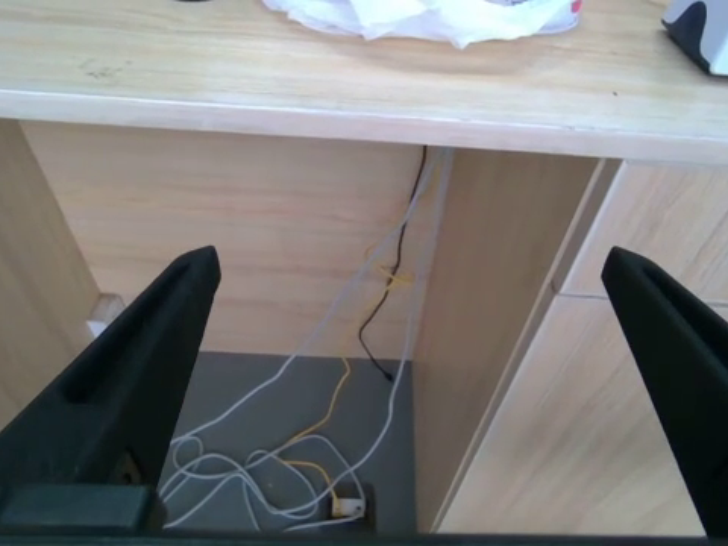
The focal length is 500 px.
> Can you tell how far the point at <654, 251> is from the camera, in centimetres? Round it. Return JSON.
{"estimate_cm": 40}
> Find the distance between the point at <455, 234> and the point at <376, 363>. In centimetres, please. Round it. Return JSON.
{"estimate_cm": 56}
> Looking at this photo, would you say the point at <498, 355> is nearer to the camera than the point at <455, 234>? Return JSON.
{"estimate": true}
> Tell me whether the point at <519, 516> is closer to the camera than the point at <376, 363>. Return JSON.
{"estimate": true}
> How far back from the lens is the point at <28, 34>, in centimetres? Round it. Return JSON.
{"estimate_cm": 39}
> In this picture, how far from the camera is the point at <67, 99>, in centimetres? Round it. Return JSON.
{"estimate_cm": 32}
